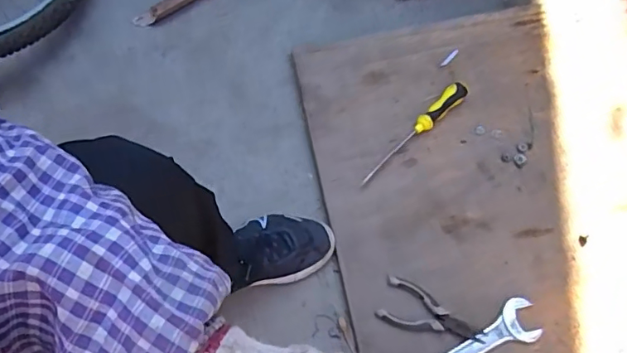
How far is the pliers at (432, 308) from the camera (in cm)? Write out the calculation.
Edges: (387, 276), (482, 333)
True size across the line of sight ~ 16.3 cm
Size in pixels = sqrt((482 - 387)**2 + (333 - 276)**2) = 111 px
Focal length ~ 520 px
Depth = focal length * true size / size in pixels = 520 * 16.3 / 111 = 76.4 cm
